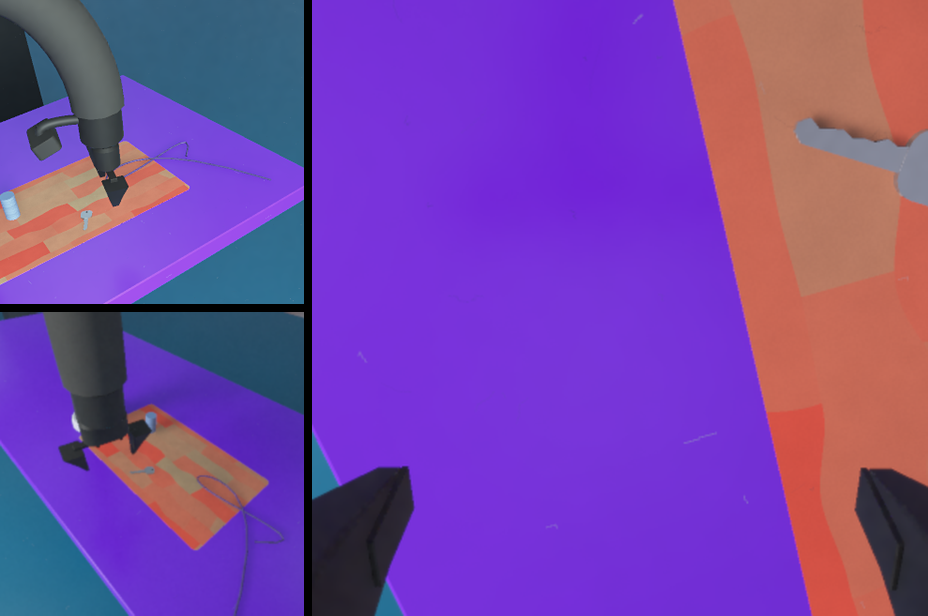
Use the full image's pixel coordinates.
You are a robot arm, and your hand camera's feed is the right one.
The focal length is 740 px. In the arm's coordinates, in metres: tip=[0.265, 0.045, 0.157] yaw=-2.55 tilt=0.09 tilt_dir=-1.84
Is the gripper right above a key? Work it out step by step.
Key: pixel (909, 162)
Spot straight below the gripper: (608, 291)
Gap right in the image ≈ 0.082 m
Gap up in the image ≈ 0.036 m
Image right, in the arm's axes = (cos(yaw), sin(yaw)) = (cos(-2.55), sin(-2.55)) = (-0.830, -0.558)
Image up, in the arm's axes = (-sin(yaw), cos(yaw)) = (0.558, -0.830)
Move = gap right × image right + gap up × image up = 0.082 × (-0.830, -0.558) + 0.036 × (0.558, -0.830) = (-0.048, -0.076) m
Target = tip + move = (0.265, 0.045) + (-0.048, -0.076) = (0.217, -0.031) m
Distance to move = √((-0.048)² + (-0.076)²) = 0.090 m
Lined up (within 0.02 m)? 0.090 ≥ 0.02, so no
